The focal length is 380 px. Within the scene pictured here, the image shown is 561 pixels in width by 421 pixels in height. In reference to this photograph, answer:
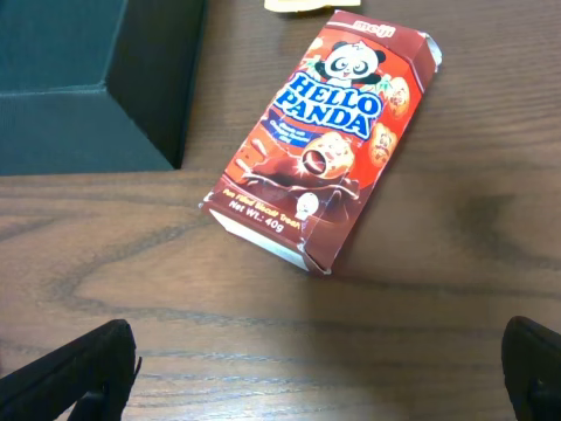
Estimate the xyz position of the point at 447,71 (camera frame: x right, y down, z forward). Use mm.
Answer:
(110, -92, 241)

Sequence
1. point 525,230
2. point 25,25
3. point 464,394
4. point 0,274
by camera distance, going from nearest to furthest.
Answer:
point 464,394 → point 525,230 → point 0,274 → point 25,25

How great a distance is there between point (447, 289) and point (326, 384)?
7.8 centimetres

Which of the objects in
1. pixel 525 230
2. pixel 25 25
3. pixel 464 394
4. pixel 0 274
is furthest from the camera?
pixel 25 25

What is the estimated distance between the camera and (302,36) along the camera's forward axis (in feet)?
0.89

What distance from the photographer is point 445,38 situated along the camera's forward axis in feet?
0.82

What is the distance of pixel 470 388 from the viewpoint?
172mm

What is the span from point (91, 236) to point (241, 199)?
0.11 m

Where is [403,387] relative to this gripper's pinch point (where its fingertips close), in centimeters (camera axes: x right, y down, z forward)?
(5.2, 5.1, 8.3)

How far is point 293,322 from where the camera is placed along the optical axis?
7.78 inches

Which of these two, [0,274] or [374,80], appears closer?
[374,80]

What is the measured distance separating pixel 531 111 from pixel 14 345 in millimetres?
328

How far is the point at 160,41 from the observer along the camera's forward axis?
0.23 metres

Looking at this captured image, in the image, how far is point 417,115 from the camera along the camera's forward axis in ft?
0.76

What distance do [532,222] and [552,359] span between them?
0.505ft

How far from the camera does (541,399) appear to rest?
74 mm

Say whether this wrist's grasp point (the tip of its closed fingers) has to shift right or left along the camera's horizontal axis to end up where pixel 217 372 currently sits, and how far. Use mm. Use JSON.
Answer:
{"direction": "left", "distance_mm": 39}

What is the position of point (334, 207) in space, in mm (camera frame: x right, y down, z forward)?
(25, -1, 175)

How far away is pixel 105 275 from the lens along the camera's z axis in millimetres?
224

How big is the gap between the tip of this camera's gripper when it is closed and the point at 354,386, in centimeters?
10.5

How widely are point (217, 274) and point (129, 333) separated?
11.4cm

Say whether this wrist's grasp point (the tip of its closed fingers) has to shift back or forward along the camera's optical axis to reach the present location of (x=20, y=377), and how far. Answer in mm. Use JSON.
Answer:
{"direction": "back", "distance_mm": 24}

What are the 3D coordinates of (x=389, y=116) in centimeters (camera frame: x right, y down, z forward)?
(5.6, -4.8, 19.1)

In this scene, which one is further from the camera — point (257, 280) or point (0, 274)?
point (0, 274)

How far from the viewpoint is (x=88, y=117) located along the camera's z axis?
7.51 inches

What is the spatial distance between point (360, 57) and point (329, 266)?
11.2 cm

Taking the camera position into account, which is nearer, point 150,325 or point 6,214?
point 150,325
